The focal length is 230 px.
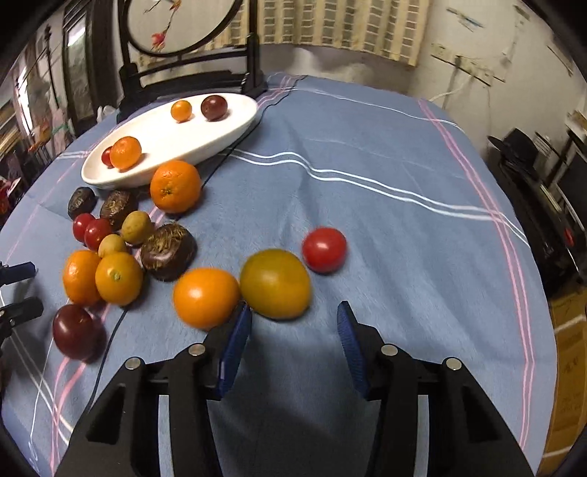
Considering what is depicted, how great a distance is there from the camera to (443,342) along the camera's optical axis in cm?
11.3

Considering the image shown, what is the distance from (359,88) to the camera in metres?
0.449

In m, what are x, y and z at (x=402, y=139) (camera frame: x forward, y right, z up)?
(0.280, 0.160, 0.164)

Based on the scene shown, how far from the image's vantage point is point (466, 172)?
23.4cm

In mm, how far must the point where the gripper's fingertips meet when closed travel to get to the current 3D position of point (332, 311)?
22

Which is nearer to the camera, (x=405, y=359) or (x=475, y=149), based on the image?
(x=405, y=359)

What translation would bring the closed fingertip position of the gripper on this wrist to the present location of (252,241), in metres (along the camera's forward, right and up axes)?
(0.032, -0.031, 0.043)

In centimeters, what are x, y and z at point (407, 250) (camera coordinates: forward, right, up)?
(16.0, 8.8, -0.1)

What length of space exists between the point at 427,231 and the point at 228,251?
0.164 meters

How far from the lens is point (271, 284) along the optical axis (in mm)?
109

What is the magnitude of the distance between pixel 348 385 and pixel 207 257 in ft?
0.403

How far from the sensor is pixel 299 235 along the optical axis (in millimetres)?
164

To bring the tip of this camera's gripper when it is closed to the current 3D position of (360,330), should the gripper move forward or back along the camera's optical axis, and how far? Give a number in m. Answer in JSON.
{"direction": "back", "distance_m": 0.044}

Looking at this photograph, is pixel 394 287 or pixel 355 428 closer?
pixel 355 428

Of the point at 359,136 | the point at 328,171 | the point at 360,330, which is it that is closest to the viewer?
the point at 360,330

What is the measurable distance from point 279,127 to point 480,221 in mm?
268

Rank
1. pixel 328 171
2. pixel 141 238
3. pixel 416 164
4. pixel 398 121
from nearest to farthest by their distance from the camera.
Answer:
1. pixel 141 238
2. pixel 328 171
3. pixel 416 164
4. pixel 398 121

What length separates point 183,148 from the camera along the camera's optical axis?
235 mm

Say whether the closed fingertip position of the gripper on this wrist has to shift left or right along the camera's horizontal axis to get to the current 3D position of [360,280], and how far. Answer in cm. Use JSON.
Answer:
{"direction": "right", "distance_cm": 4.2}

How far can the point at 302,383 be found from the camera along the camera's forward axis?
0.105m

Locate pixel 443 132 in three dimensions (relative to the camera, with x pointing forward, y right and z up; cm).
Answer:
(31.4, 27.8, 21.9)

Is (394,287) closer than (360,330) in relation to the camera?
No

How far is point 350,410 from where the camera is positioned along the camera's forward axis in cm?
9.5

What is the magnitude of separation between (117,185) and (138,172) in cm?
3.5

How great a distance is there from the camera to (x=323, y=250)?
0.135 m

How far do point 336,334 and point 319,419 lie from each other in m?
0.051

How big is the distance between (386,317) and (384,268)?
3.7cm
